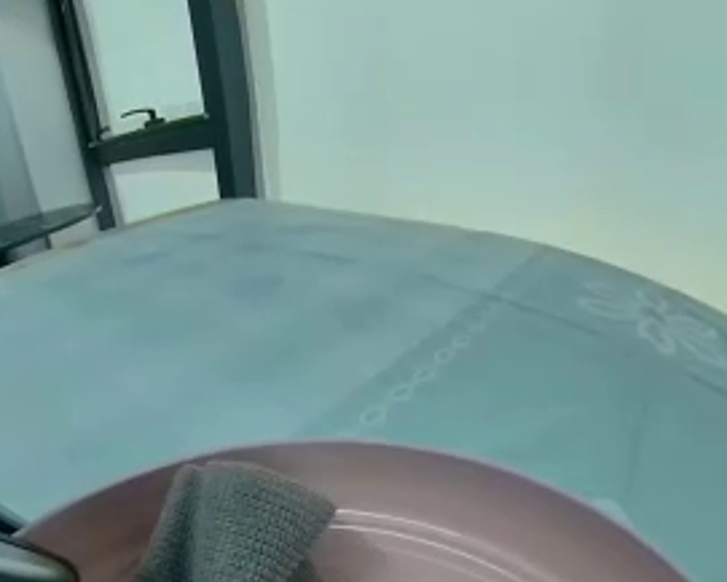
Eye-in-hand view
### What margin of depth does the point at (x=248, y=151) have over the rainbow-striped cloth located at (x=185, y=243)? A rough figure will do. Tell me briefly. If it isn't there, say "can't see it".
can't see it

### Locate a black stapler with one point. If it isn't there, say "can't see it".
can't see it

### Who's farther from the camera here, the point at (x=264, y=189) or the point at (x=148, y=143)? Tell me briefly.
Probably the point at (x=148, y=143).

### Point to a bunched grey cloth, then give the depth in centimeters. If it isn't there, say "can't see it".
(x=221, y=535), 9 cm

